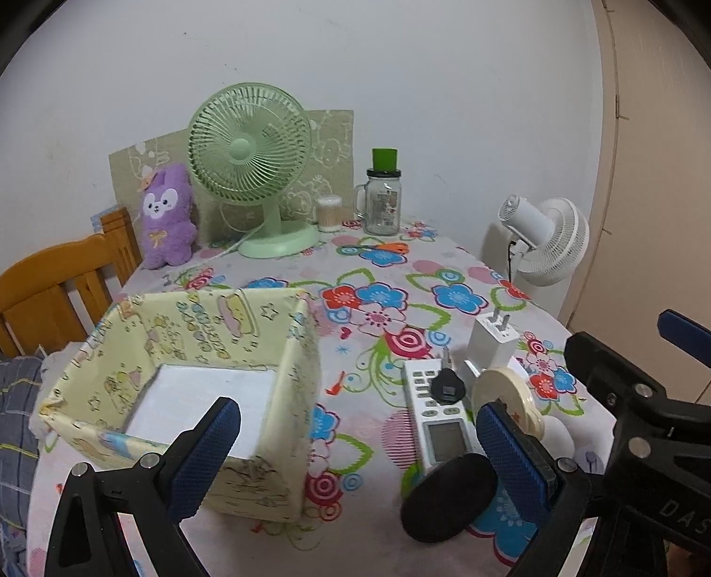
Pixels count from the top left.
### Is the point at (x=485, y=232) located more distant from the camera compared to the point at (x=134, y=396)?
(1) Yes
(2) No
(1)

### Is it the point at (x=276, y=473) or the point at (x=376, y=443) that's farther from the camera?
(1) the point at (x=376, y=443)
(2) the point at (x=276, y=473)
(1)

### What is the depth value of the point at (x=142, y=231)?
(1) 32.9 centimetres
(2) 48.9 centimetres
(2)

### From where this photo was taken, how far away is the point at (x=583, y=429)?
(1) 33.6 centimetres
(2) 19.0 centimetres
(2)

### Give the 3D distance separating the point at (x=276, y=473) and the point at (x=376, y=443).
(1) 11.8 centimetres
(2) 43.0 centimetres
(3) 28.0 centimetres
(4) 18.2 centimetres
(1)

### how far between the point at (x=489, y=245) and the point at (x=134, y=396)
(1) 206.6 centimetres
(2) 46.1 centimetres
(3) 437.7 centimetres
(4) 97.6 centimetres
(4)

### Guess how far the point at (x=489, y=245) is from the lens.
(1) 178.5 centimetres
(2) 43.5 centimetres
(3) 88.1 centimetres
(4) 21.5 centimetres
(3)

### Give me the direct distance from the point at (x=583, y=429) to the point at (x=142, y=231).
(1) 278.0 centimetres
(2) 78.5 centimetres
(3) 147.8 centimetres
(2)

